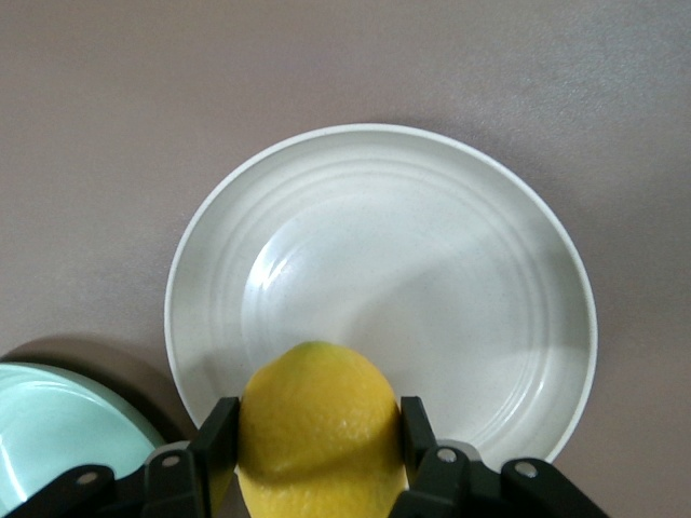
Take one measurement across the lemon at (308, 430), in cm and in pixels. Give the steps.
Real span: about 5.2 cm
Edges: (239, 430), (400, 430)
Span in pixels = 400 - 239 = 161 px
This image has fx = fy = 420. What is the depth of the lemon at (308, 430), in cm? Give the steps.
Depth = focal length * real span / span in pixels = 420 * 5.2 / 161 = 13.6 cm
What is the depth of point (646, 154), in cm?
18.0
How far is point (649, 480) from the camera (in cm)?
20.7
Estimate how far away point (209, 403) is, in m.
0.215
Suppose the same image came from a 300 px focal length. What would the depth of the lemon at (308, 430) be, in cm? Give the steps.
Depth = focal length * real span / span in pixels = 300 * 5.2 / 161 = 9.7 cm
